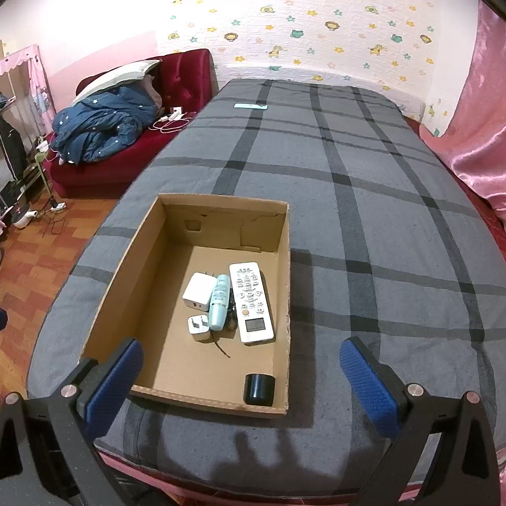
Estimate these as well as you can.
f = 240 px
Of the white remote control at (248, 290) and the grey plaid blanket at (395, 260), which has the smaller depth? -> the white remote control
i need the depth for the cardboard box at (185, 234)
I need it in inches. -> 17.1 in
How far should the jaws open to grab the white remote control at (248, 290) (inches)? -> 1.8 in
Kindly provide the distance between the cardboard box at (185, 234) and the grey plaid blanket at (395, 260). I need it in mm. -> 426 mm
